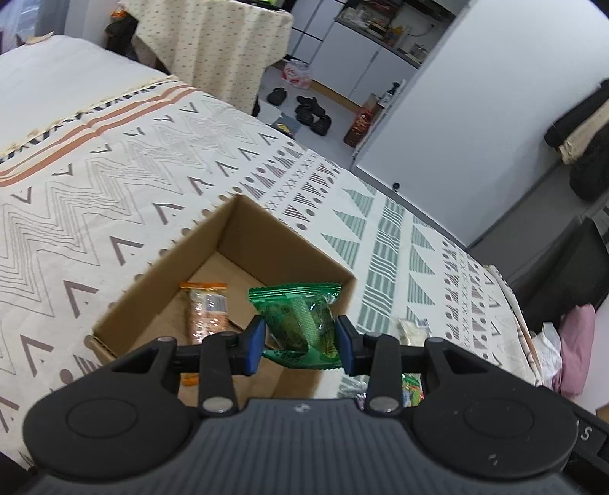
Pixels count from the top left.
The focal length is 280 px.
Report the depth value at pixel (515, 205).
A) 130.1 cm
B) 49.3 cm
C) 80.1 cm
A
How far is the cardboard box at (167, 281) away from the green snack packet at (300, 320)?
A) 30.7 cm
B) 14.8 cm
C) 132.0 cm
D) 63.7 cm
B
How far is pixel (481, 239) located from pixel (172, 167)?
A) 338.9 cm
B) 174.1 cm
B
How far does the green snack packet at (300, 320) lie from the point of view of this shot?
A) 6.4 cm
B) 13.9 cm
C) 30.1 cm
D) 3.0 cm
B
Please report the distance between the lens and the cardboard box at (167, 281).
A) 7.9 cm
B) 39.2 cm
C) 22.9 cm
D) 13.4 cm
C
